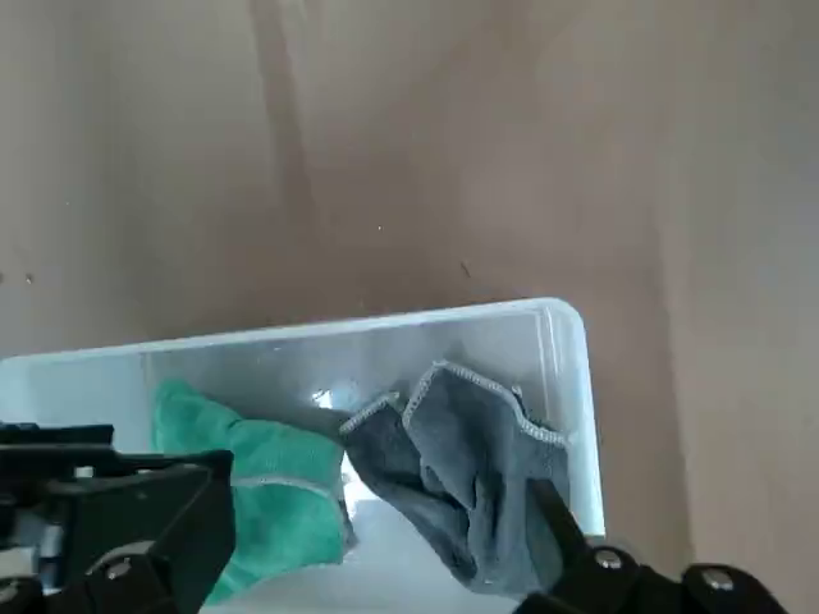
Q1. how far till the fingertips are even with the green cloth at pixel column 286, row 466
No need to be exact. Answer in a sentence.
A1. To be level with the green cloth at pixel column 286, row 466, the gripper must still advance 13 centimetres.

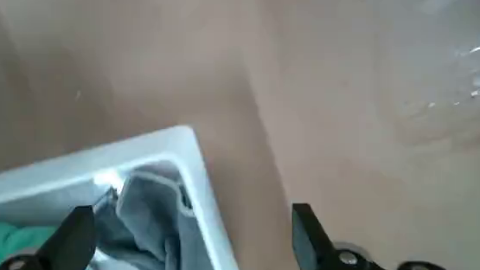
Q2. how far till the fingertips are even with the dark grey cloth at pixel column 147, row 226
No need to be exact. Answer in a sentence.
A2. To be level with the dark grey cloth at pixel column 147, row 226, the gripper must still advance 16 centimetres.

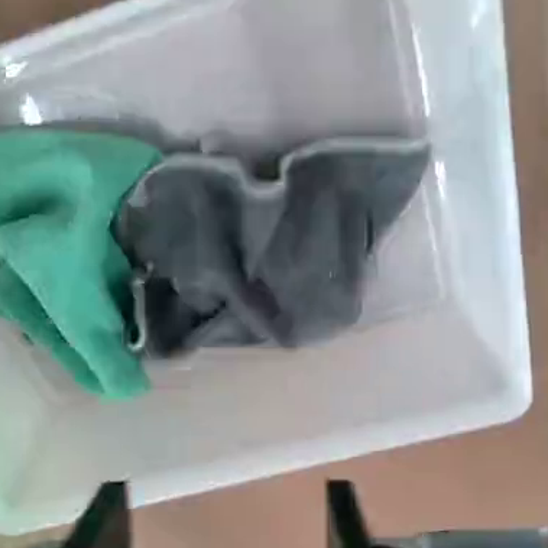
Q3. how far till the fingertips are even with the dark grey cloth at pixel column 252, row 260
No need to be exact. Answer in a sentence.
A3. To be level with the dark grey cloth at pixel column 252, row 260, the gripper must still advance 16 centimetres.

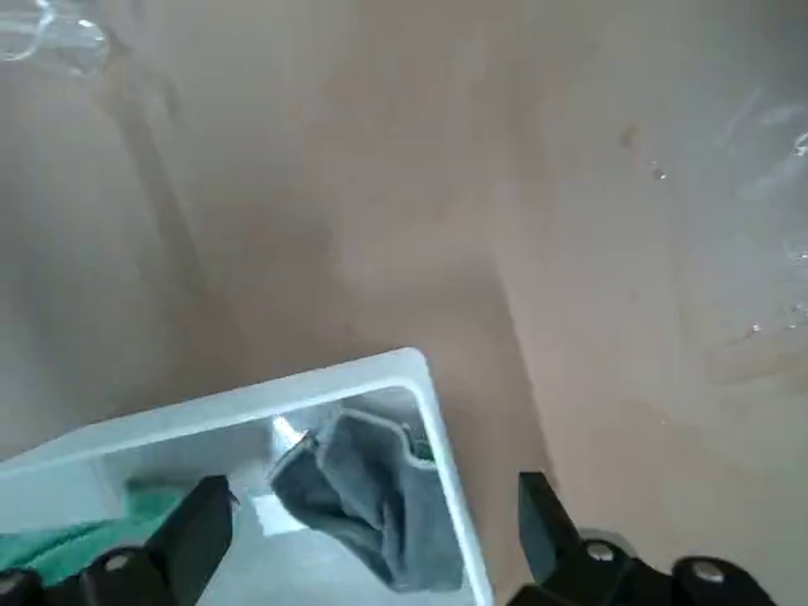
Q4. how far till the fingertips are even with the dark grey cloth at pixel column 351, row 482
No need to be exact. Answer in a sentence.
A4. To be level with the dark grey cloth at pixel column 351, row 482, the gripper must still advance 18 centimetres.

